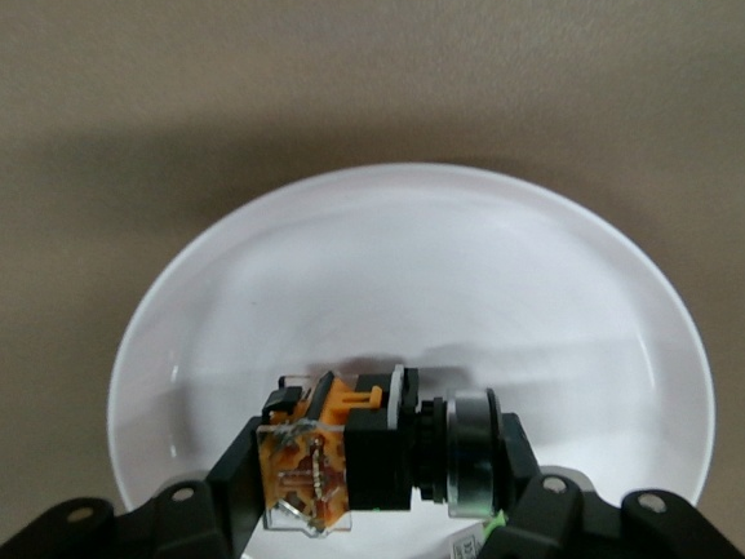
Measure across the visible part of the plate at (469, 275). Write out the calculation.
Physical size ≈ 15.7 cm
Edges: (124, 337), (696, 331)
Apparent size = √((696 − 124)² + (337 − 331)²) = 572 px
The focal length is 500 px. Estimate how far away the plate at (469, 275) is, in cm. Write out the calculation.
Depth = focal length × physical size / apparent size = 500 × 15.7 / 572 = 13.7 cm
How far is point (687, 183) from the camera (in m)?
0.14
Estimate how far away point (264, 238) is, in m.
0.13
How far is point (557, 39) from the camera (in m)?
0.13
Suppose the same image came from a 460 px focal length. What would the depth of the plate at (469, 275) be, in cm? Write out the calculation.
Depth = focal length × physical size / apparent size = 460 × 15.7 / 572 = 12.6 cm
